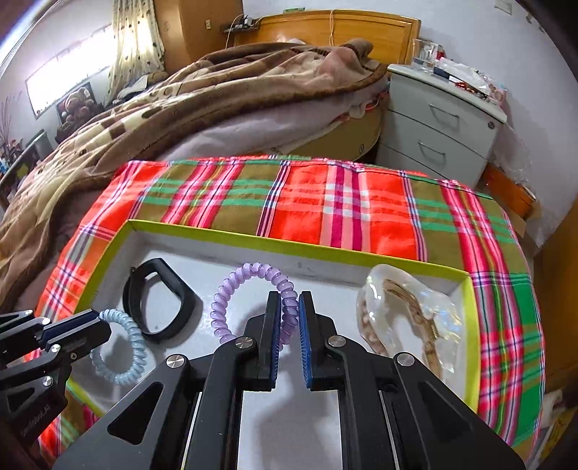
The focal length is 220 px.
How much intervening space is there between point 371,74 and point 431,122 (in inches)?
9.60

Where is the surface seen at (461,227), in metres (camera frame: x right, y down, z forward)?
(0.175, -0.015, 0.172)

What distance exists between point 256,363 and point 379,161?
0.844 m

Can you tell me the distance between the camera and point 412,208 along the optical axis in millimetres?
189

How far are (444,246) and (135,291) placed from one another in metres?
0.260

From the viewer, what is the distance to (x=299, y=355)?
123mm

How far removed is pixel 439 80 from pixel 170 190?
0.741 meters

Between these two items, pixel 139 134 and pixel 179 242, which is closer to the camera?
pixel 179 242

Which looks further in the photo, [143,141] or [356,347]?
[143,141]

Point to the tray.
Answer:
(361, 251)

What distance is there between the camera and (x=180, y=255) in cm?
17.1

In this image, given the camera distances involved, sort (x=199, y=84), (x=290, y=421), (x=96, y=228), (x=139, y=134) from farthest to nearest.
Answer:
(x=199, y=84) → (x=139, y=134) → (x=96, y=228) → (x=290, y=421)

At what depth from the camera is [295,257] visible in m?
0.143

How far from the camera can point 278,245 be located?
0.140 m

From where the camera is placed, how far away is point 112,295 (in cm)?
14.5

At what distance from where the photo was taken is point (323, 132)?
0.532 m

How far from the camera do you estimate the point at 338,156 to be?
2.065ft

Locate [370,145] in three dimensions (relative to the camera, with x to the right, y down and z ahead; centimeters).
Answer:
(29.1, -34.3, 69.4)
